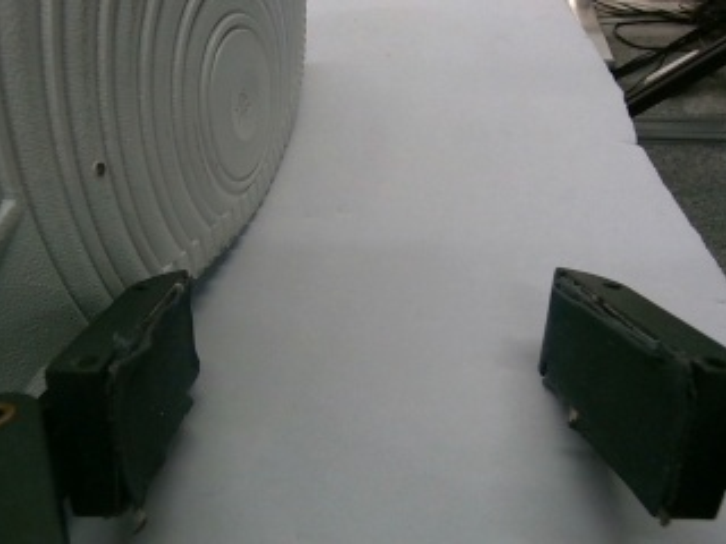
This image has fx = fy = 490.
The spot at pixel (x=26, y=465) — depth? (in metres) 0.046 m
Please report the distance between the lens and the spot at pixel (x=568, y=96). (in metres) 0.170 m
What's the camera's distance to the spot at pixel (x=60, y=207)? (in metres) 0.070 m
Need the closer of the spot at pixel (x=395, y=343) and the spot at pixel (x=37, y=207) to the camera. The spot at pixel (x=37, y=207)
How far would I have to move to get from the spot at pixel (x=395, y=343) to the spot at pixel (x=568, y=96) in a straight line? (in metres) 0.113 m
